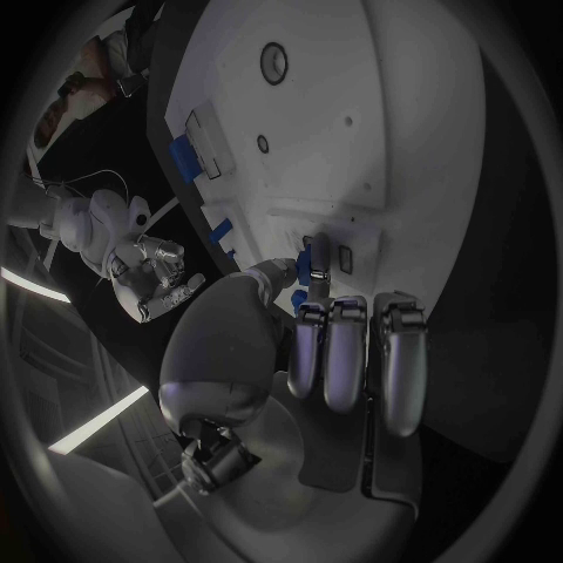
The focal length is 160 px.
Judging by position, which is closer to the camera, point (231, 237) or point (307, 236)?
point (307, 236)

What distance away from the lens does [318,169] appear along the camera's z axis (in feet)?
0.30

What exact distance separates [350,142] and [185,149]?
22.9 cm

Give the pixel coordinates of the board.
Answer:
[400, 107]

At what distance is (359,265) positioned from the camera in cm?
11.5

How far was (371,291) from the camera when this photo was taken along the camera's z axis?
0.398ft

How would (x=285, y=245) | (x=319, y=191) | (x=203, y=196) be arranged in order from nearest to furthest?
1. (x=319, y=191)
2. (x=285, y=245)
3. (x=203, y=196)

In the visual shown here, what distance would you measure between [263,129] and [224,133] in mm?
70

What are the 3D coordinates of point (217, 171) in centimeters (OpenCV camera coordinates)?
(-7.2, -9.8, 14.8)

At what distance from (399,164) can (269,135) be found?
0.288ft

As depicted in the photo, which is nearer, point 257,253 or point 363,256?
point 363,256

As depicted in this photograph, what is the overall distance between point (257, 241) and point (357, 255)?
158 millimetres

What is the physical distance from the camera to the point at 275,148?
10.1 centimetres

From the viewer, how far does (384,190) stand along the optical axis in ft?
0.23

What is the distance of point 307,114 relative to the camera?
7.0 cm

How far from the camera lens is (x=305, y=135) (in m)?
0.08

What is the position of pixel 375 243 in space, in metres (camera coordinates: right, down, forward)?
(0.061, -0.021, 0.093)

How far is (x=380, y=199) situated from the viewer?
7.4cm

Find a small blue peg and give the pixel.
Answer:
(305, 263)
